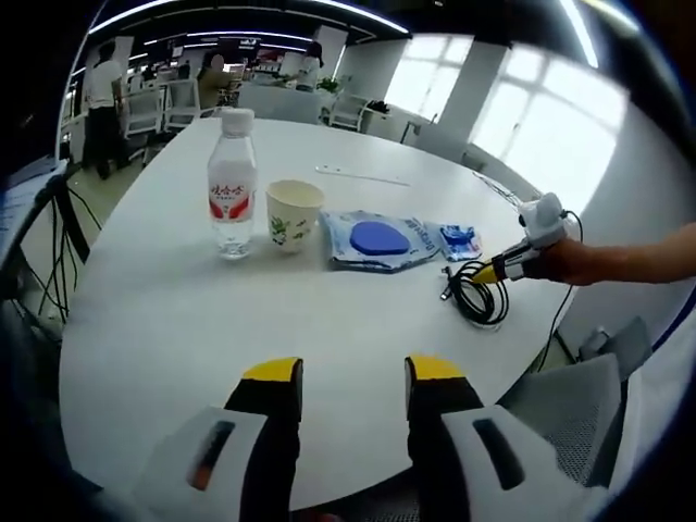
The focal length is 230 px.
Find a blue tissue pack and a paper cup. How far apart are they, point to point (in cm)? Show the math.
Blue tissue pack: pixel (459, 240), depth: about 45.0 cm
Paper cup: pixel (293, 215), depth: about 25.3 cm
Offset across the image: about 29.2 cm
Depth offset = 45.0 - 25.3 = 19.7 cm
Distance = sqrt(offset across the image^2 + depth offset^2) = sqrt(29.2^2 + 19.7^2) = 35.2 cm
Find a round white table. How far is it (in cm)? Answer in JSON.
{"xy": [162, 317], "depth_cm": 17.2}
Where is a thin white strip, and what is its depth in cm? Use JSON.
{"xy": [360, 175], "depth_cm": 58.9}
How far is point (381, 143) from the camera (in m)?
1.040
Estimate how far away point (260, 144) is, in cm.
58.0
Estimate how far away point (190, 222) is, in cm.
27.9
